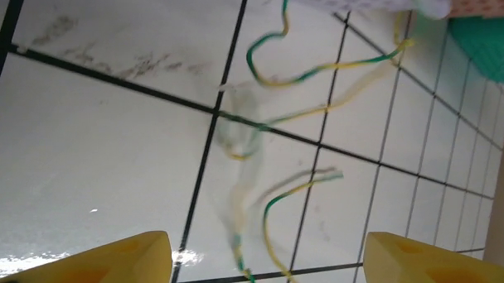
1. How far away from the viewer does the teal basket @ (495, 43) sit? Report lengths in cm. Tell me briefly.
37.4 cm or so.
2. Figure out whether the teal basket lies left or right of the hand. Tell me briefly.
Should be right.
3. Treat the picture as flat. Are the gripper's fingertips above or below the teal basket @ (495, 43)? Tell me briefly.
In the picture, the gripper's fingertips are below the teal basket @ (495, 43).
